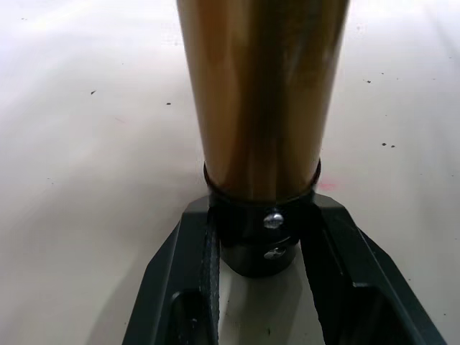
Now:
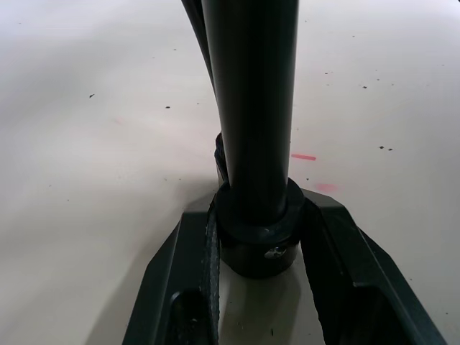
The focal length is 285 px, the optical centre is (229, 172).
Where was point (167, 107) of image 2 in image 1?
[168, 104]
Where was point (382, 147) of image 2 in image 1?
[384, 144]
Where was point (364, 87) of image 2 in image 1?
[368, 81]
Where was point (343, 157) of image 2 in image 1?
[345, 154]
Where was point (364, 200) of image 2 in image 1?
[365, 199]
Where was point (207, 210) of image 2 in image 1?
on the gripper
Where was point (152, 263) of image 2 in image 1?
on the gripper
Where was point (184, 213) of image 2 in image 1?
on the gripper
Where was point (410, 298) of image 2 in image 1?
on the gripper
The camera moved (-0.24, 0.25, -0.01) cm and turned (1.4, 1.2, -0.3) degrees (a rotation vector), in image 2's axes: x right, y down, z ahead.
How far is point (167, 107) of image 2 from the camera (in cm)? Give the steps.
Match in image 1: (168, 104)
Lens distortion: small
Corrected for the turn = (168, 104) rotated by (-1.4, -1.2, 0.3) degrees = (162, 111)
Disparity in x = 162 - 167 = -5 px, too small to triangulate
Depth: about 15.4 cm
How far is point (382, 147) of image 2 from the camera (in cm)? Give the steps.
Match in image 1: (384, 144)
Lens distortion: small
Corrected for the turn = (384, 144) rotated by (-1.4, -1.2, 0.3) degrees = (376, 152)
Disparity in x = 376 - 382 = -6 px, too small to triangulate
Depth: about 13.3 cm
